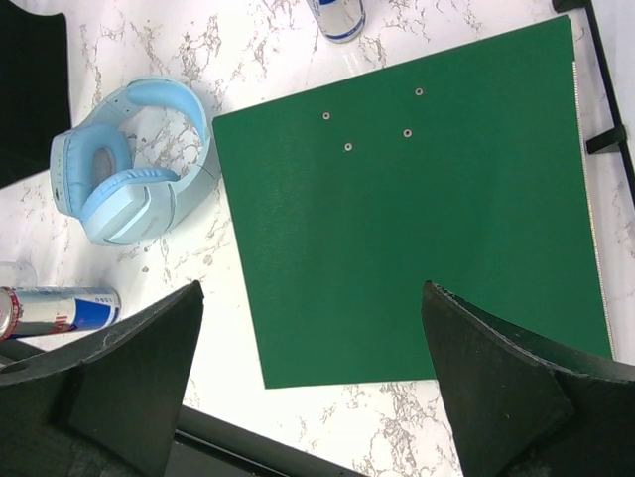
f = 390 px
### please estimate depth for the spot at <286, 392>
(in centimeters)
40.6 centimeters

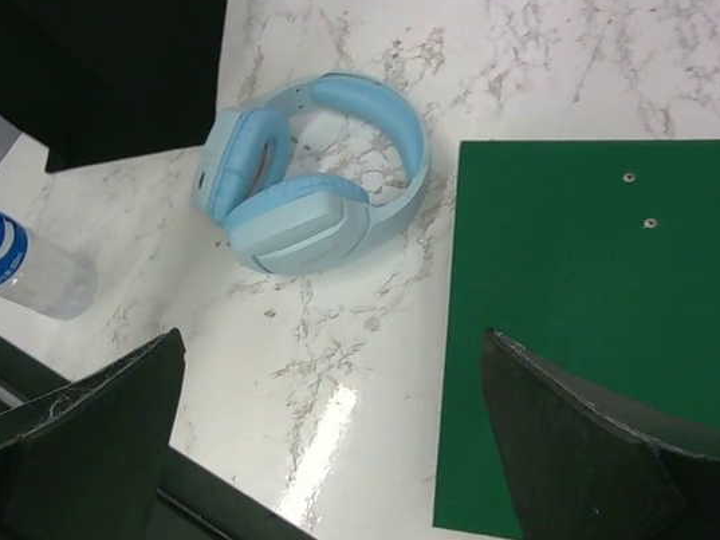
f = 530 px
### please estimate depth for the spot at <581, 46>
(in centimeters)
50.4 centimeters

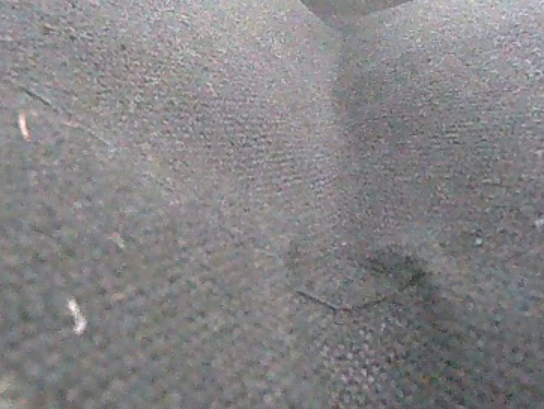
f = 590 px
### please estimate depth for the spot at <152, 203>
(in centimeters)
6.2 centimeters

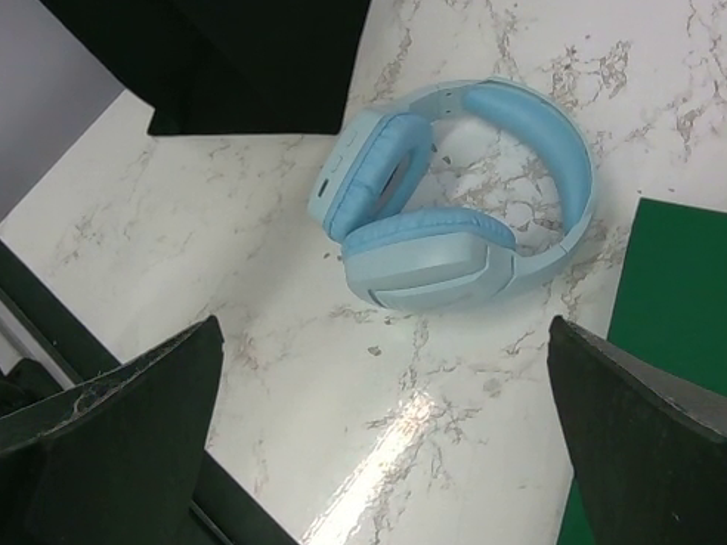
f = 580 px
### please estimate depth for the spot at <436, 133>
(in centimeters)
50.1 centimeters

